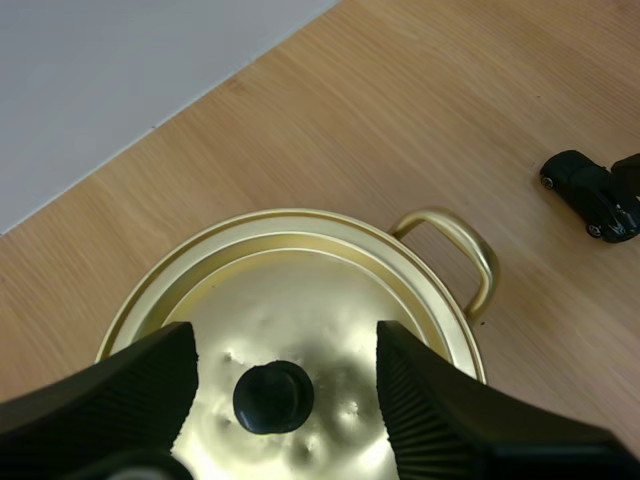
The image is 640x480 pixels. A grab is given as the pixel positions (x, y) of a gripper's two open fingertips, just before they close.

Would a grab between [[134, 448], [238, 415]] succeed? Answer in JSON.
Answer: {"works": false, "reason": "finger_hits_object"}

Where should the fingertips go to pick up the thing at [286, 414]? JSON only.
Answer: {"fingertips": [[224, 389], [336, 389]]}

